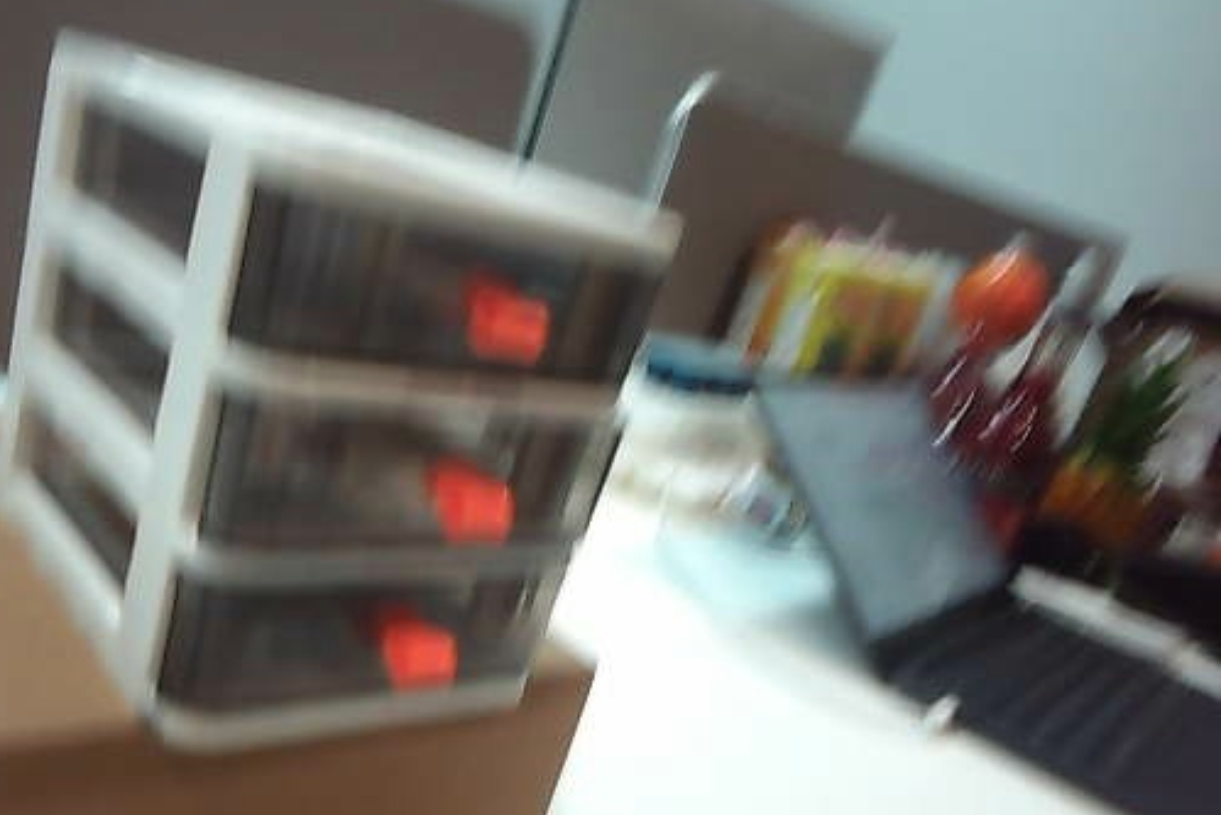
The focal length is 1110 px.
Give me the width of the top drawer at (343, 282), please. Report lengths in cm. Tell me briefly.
Best guess: 3.4 cm.
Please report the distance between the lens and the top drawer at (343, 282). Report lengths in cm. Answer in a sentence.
It's about 27.0 cm away.
